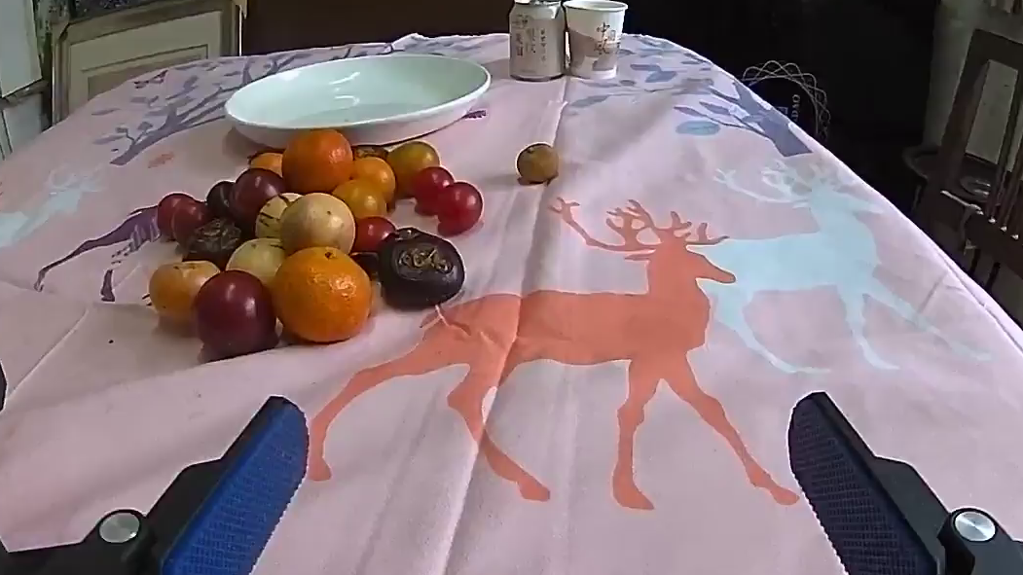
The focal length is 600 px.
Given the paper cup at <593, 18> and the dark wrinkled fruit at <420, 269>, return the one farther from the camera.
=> The paper cup.
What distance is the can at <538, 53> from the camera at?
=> Around 64.9 centimeters.
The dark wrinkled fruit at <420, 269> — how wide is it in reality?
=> Around 4.2 centimeters.
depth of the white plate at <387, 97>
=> Around 59.2 centimeters.
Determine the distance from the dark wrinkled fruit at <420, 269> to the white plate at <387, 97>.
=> Around 35.9 centimeters.
